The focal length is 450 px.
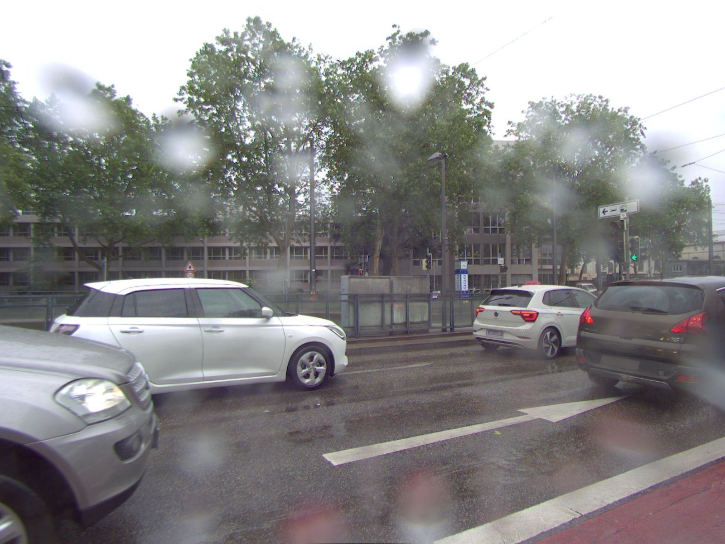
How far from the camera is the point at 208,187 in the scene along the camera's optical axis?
33.8 metres

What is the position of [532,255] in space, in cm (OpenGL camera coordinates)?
(2301, 213, -6047)

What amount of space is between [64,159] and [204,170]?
16384 mm

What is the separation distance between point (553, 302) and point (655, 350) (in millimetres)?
3802

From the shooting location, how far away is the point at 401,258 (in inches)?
2439

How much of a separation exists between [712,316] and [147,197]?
49881 mm

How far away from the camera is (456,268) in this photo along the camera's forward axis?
125ft

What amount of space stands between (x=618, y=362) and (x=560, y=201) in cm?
4759

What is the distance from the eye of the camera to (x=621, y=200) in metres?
16.0

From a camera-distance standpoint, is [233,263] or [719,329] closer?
[719,329]

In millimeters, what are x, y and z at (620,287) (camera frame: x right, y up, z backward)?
(3224, -187, -5564)

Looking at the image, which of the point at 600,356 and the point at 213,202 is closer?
the point at 600,356

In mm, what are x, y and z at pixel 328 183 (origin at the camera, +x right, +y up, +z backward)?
(-3266, 8184, -43153)

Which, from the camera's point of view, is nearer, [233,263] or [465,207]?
[465,207]

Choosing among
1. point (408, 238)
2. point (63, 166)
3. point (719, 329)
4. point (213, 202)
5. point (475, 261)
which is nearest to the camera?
point (719, 329)

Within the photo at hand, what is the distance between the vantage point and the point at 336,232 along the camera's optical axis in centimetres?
5564

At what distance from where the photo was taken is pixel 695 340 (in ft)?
16.5

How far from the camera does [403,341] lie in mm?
9971

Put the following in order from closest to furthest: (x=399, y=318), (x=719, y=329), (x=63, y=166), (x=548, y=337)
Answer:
(x=719, y=329) < (x=548, y=337) < (x=399, y=318) < (x=63, y=166)

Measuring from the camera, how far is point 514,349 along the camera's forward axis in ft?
30.9

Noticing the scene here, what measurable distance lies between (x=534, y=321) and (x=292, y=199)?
31.3 metres

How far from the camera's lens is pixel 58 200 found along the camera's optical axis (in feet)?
152

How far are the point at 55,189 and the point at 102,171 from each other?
433 cm
